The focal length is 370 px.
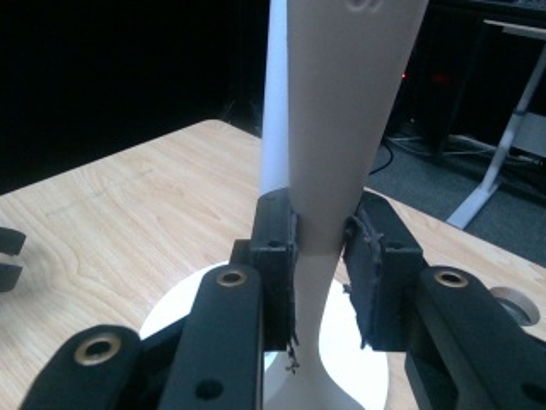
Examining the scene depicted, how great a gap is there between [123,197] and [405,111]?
2020 mm

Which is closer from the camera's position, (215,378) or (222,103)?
(215,378)

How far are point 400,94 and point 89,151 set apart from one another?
1612mm

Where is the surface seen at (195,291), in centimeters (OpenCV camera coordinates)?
(-7.4, 8.2, 35.7)

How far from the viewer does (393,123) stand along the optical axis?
212.5 centimetres

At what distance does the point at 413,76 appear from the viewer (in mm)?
2063

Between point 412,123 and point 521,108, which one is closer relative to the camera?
point 521,108

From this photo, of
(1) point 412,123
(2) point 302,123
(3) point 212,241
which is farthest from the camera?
(1) point 412,123

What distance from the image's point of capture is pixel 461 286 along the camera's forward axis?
6.7cm

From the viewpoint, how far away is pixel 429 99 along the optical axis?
1.969 metres

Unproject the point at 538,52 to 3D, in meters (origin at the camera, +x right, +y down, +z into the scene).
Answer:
(1.248, -0.719, 1.696)

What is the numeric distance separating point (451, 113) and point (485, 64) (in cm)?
41.7

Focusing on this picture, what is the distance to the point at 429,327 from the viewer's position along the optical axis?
0.211 feet

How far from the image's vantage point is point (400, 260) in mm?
73

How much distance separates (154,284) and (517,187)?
1900 millimetres

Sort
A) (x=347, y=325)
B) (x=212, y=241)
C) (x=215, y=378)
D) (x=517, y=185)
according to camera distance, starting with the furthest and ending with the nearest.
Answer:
(x=517, y=185) > (x=212, y=241) > (x=347, y=325) > (x=215, y=378)

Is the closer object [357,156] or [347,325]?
[357,156]

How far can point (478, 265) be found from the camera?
0.413 m

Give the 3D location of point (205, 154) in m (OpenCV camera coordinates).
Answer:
(-0.107, -0.080, 0.594)

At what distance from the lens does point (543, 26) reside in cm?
83.2

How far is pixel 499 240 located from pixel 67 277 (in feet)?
4.981

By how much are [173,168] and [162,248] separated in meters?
0.173

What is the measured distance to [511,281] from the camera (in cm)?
39.6
